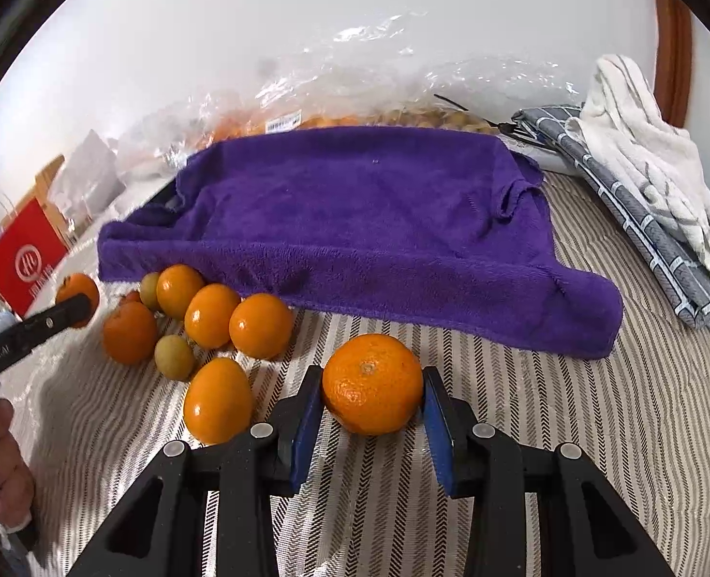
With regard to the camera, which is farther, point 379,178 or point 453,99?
point 453,99

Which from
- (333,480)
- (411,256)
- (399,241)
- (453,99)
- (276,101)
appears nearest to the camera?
(333,480)

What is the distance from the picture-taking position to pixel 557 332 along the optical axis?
4.84 inches

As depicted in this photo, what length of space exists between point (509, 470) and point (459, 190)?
21.9cm

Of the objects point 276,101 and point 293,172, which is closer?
point 293,172

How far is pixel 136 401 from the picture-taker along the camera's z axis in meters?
0.132

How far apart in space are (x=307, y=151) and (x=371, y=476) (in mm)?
305

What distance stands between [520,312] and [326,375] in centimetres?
9.3

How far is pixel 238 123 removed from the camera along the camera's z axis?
1.241ft

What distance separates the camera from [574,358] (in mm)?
123

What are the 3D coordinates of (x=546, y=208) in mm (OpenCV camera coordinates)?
(124, -54, 161)

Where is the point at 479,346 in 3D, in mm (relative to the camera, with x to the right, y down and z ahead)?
(62, 29, 138)

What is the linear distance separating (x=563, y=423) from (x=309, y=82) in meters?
0.458

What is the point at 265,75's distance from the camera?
1.217ft

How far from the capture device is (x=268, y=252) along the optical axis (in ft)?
0.483

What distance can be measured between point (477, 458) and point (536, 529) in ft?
0.207

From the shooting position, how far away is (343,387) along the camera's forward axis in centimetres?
9.9

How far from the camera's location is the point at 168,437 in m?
0.117

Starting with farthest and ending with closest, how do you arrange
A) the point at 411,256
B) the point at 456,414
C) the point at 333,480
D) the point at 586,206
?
the point at 586,206, the point at 411,256, the point at 333,480, the point at 456,414

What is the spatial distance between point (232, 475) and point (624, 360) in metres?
0.190

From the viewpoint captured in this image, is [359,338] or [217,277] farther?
[217,277]

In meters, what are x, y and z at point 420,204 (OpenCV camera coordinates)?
(0.049, -0.063, 0.216)

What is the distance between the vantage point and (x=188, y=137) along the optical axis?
35.2 centimetres
